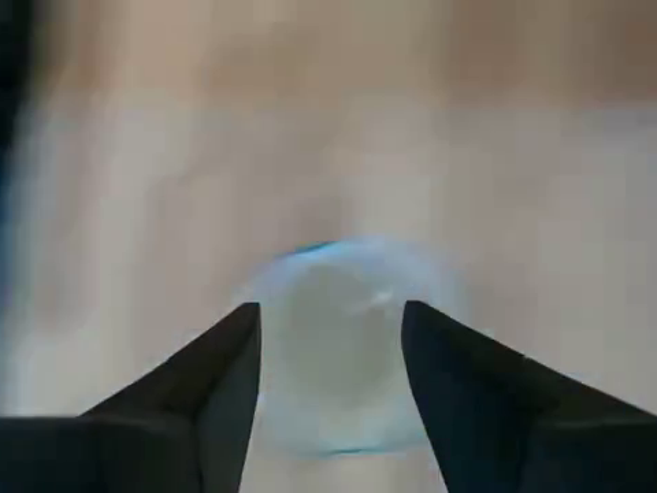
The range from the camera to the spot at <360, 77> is 11.7 inches.
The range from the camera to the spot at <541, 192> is 11.3 inches.
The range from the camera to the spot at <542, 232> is 11.2 inches.
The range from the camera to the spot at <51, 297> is 11.3 inches.
